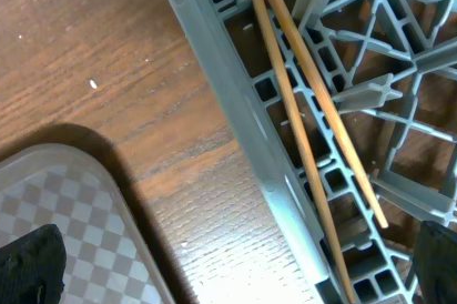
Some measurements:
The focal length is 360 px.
How far ahead of your fingertips is the grey rack located at (437, 205), counting only the way the gripper faces?
Answer: about 4.7 centimetres
How far do I shift left or right to line up with the grey rack located at (437, 205)?
Answer: right 8.3 centimetres
